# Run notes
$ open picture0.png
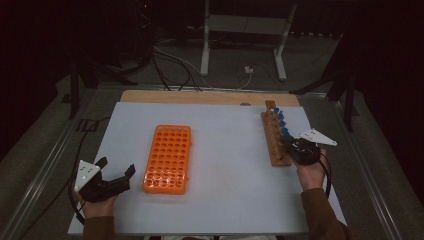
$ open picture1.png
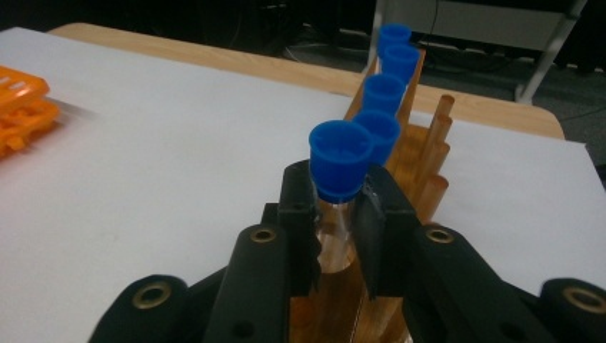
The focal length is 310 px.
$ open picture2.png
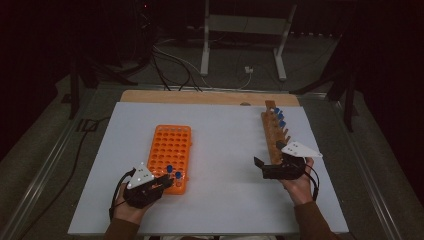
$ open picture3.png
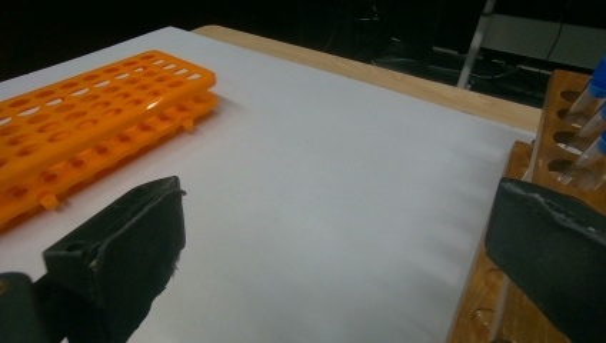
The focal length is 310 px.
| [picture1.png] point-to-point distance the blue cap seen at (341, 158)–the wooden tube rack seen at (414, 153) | 20.9 cm |
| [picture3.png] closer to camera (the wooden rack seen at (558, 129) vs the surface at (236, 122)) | The wooden rack seen at (558, 129) |
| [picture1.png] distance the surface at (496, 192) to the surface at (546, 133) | 15.3 cm |
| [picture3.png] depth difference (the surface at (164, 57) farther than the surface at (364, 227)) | 13.0 cm |
